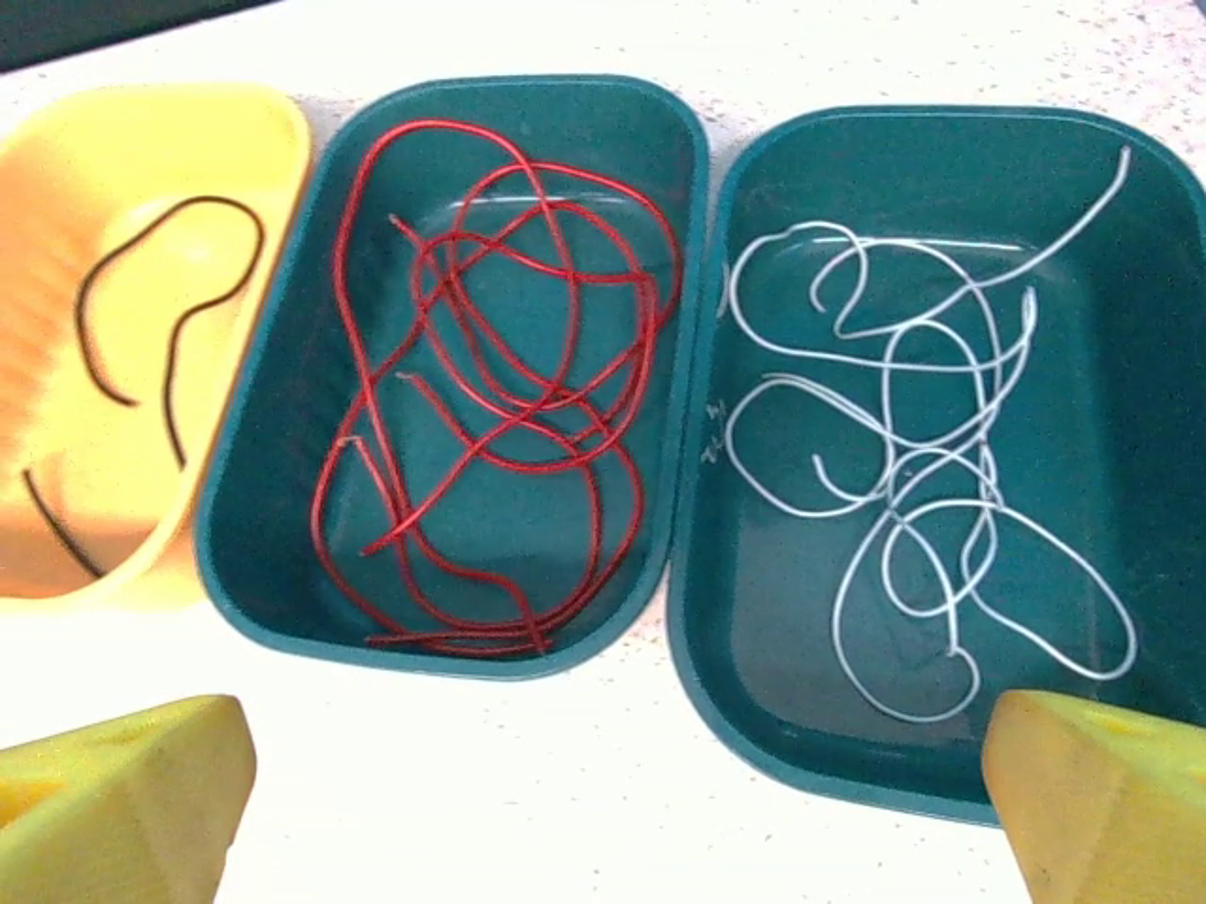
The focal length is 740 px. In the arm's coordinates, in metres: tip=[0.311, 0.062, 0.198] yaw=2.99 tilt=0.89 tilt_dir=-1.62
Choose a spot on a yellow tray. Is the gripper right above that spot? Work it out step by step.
Yellow tray: at (102, 164)
Going straight down, the gripper lands at: (686, 772)
Gap right in the image ≈ -0.278 m
Gap up in the image ≈ 0.284 m
Image right, in the arm's axes = (cos(yaw), sin(yaw)) = (cos(2.99), sin(2.99)) = (-0.989, 0.151)
Image up, in the arm's axes = (-sin(yaw), cos(yaw)) = (-0.151, -0.989)
Move = gap right × image right + gap up × image up = -0.278 × (-0.989, 0.151) + 0.284 × (-0.151, -0.989) = (0.232, -0.323) m
New position = tip + move = (0.311, 0.062) + (0.232, -0.323) = (0.543, -0.261) m
Distance to move = √(0.232² + (-0.323)²) = 0.398 m
Lined up (within 0.02 m)? 0.398 ≥ 0.02, so no
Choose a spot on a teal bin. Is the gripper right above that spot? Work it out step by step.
Teal bin: at (513, 526)
Going straight down, the gripper lands at: (686, 772)
Gap right in the image ≈ -0.066 m
Gap up in the image ≈ 0.094 m
Image right, in the arm's axes = (cos(yaw), sin(yaw)) = (cos(2.99), sin(2.99)) = (-0.989, 0.151)
Image up, in the arm's axes = (-sin(yaw), cos(yaw)) = (-0.151, -0.989)
Move = gap right × image right + gap up × image up = -0.066 × (-0.989, 0.151) + 0.094 × (-0.151, -0.989) = (0.051, -0.103) m
New position = tip + move = (0.311, 0.062) + (0.051, -0.103) = (0.362, -0.041) m
Distance to move = √(0.051² + (-0.103)²) = 0.115 m
Lined up (within 0.02 m)? 0.115 ≥ 0.02, so no
